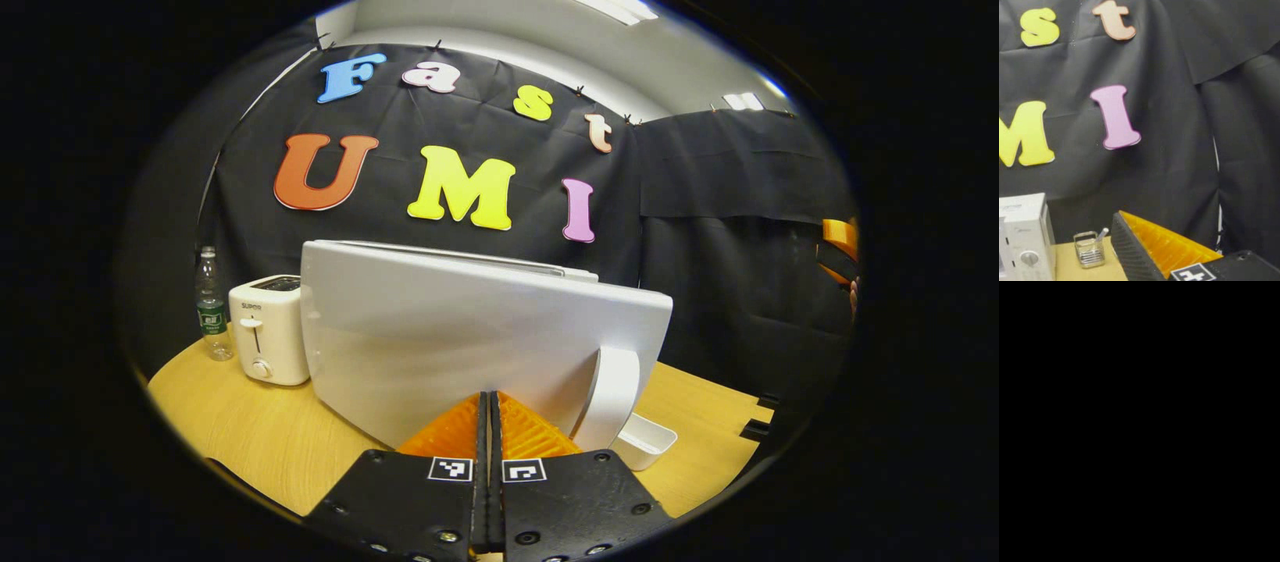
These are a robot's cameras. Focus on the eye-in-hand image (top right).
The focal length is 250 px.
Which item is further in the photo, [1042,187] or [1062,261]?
[1042,187]

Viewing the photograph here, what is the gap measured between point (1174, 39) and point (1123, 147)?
0.644 meters

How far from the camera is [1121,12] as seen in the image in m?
1.079

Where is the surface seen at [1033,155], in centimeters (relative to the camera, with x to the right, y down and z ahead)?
(-41.9, 7.4, 89.6)

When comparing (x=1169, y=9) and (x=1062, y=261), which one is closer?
(x=1062, y=261)

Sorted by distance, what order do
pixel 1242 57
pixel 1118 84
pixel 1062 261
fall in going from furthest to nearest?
pixel 1118 84
pixel 1242 57
pixel 1062 261

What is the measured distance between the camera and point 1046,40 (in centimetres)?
96.9

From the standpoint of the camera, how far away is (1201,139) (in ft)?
3.573

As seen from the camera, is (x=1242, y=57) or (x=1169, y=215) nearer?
(x=1242, y=57)

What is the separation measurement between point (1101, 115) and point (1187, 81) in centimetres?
45.3

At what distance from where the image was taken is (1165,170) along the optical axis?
106.1 centimetres

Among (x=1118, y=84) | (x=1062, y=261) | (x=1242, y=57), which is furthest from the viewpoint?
(x=1118, y=84)

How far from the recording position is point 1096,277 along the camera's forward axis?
55.5cm

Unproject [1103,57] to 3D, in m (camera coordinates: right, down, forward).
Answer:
(-0.144, -0.426, 1.028)

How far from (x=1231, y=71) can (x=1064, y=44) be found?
2.456 ft

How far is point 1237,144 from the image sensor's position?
966mm

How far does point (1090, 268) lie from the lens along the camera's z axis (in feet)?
2.000

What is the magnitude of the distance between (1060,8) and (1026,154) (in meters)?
0.849

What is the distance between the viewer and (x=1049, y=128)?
0.933 metres

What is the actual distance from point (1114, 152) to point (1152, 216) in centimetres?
36.8

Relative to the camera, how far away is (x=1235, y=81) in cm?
90.7

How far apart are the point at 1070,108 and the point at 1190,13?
2.475 ft

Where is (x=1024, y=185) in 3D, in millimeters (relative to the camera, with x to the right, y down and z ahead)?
(-445, 215, 870)
